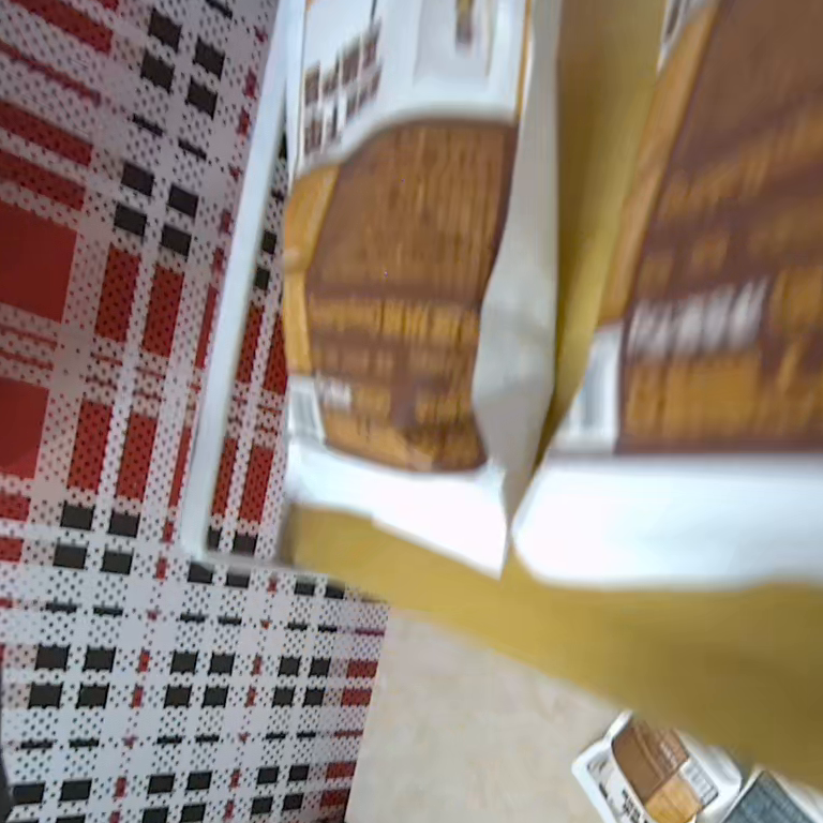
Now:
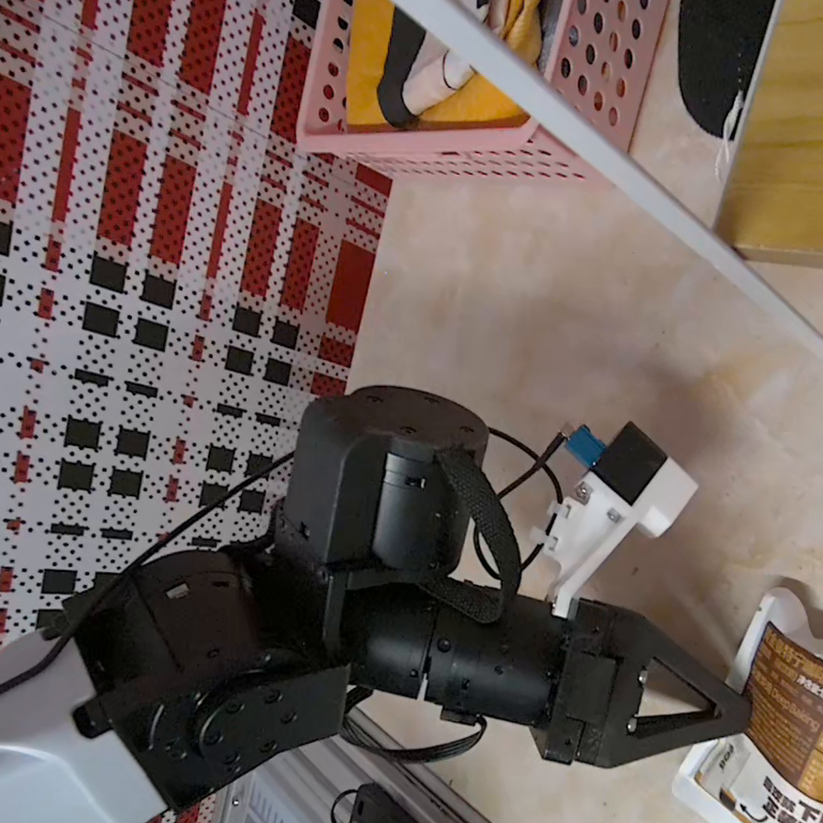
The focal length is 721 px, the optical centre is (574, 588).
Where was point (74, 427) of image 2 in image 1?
[177, 659]
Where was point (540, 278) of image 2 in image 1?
hidden
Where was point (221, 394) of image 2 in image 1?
[289, 616]
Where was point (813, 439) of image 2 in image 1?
hidden
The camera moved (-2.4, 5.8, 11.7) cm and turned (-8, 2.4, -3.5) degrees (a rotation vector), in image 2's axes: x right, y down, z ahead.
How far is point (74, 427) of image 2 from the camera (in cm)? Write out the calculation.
Match in image 1: (177, 659)
Lens distortion: small, but non-square pixels can throw off triangulation
Depth: about 53.4 cm
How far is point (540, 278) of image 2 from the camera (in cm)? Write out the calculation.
Match in image 1: hidden, so can't triangulate
Depth: about 48.0 cm
